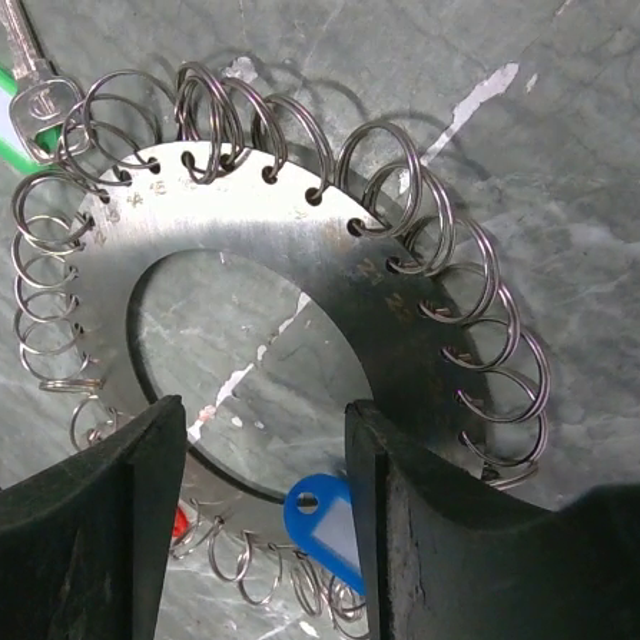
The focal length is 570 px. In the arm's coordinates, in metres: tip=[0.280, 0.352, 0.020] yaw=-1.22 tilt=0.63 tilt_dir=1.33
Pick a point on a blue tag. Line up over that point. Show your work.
Blue tag: pixel (317, 504)
Spot straight below the gripper: (298, 381)
Error right in the image ≈ 0.012 m
Error up in the image ≈ -0.033 m
Image right, in the arm's axes = (cos(yaw), sin(yaw)) = (cos(-1.22), sin(-1.22)) = (0.344, -0.939)
Image up, in the arm's axes = (-sin(yaw), cos(yaw)) = (0.939, 0.344)
Move = error right · image right + error up · image up = 0.012 · (0.344, -0.939) + (-0.033) · (0.939, 0.344) = (-0.027, -0.023) m
New position = tip + move = (0.280, 0.352) + (-0.027, -0.023) = (0.253, 0.329) m
Length of the move = √((-0.027)² + (-0.023)²) = 0.035 m
Lined up before moving (within 0.02 m)? 0.035 ≥ 0.02, so no
